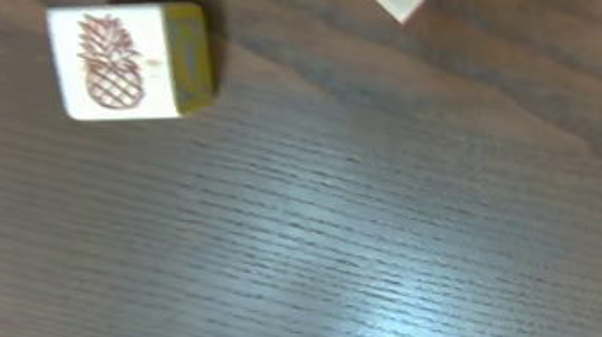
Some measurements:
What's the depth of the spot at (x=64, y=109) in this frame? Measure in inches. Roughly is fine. 8
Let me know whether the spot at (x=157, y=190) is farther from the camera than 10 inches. Nope
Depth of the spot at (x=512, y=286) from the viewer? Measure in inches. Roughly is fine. 7
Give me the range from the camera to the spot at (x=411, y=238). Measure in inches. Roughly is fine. 8
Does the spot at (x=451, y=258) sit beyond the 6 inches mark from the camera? Yep
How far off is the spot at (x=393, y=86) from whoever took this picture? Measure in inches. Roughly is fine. 7
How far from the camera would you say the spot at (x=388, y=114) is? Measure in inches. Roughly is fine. 7
